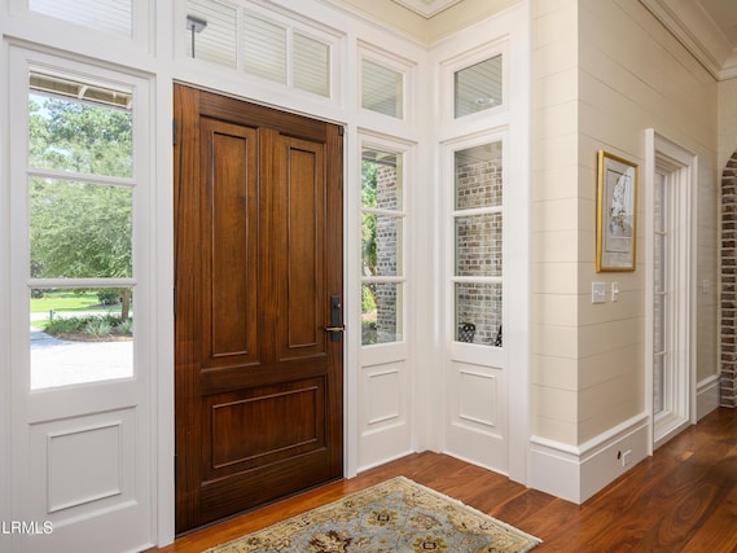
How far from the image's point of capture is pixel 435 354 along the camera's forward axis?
3.41 metres

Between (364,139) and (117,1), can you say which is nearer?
(117,1)

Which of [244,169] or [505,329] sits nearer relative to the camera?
[244,169]

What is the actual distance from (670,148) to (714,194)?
1.28m

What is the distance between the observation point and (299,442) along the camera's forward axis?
276 centimetres

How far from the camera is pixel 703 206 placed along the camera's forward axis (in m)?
4.28

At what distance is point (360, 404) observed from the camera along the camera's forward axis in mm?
3078

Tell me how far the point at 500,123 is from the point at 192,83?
1832 millimetres

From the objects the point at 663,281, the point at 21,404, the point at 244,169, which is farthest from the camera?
the point at 663,281

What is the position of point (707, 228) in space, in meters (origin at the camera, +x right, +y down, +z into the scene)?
(3.10, -0.44, 4.38)

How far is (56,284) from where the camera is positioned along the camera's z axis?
1993 mm

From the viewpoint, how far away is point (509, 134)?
9.76 feet

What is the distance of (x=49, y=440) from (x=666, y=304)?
4.39 m

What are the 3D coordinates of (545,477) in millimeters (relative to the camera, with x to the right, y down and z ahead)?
(1038, 1175, 2801)

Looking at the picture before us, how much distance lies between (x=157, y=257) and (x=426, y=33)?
249 cm

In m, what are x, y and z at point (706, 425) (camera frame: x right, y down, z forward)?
(2.84, 1.25, 4.03)

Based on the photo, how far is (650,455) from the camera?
336 centimetres

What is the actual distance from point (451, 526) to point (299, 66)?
264 cm

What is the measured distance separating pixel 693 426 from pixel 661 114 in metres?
2.55

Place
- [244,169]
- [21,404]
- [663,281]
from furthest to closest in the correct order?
1. [663,281]
2. [244,169]
3. [21,404]

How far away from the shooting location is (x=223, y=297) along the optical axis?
2.45 meters

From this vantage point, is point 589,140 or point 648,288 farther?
point 648,288

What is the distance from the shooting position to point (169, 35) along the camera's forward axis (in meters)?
2.24
